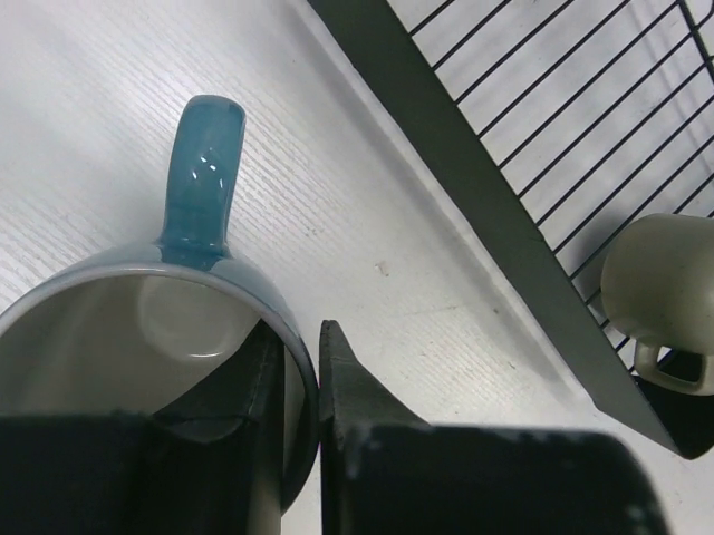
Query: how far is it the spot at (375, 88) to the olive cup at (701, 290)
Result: 16.1 cm
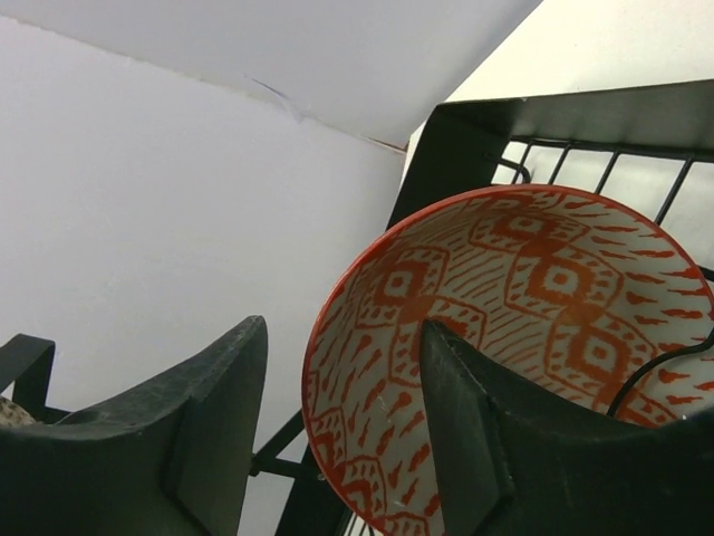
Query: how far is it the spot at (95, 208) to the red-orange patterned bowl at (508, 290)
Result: 46.9 cm
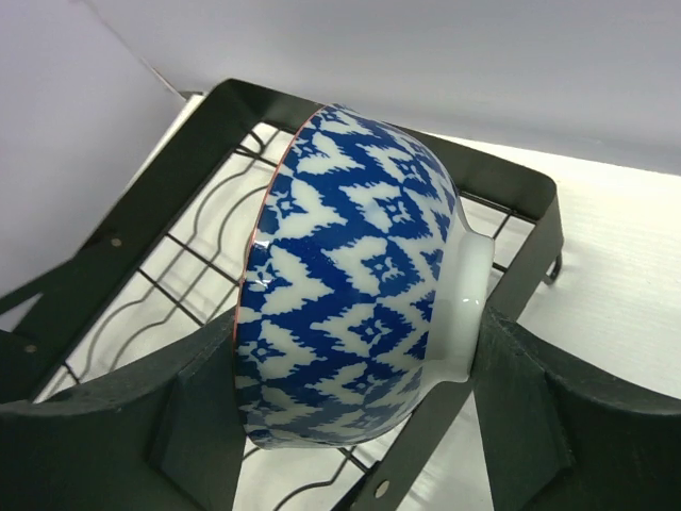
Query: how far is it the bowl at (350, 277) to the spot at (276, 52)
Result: 32.1 cm
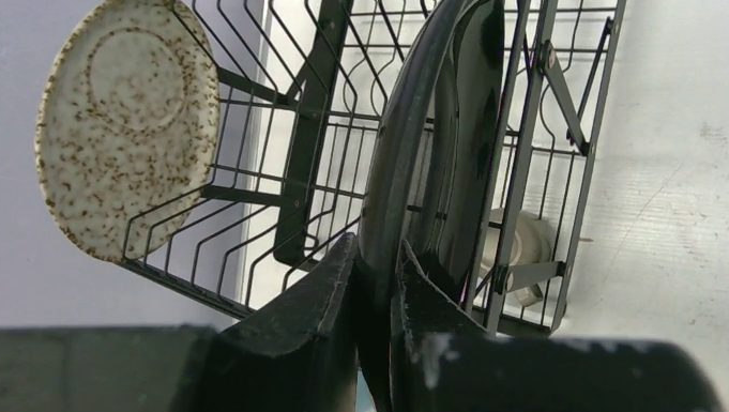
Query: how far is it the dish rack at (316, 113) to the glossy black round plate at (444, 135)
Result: 35.2 cm
